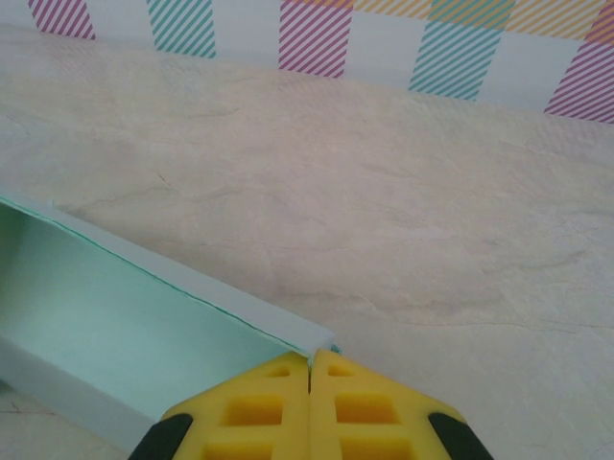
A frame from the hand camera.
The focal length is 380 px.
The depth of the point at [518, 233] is 12.1 inches.
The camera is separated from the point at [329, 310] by 9.6 inches.
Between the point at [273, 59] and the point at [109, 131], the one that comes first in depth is the point at [109, 131].
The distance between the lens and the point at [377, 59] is 18.7 inches.
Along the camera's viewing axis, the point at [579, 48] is 16.8 inches out.
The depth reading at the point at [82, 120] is 14.9 inches.
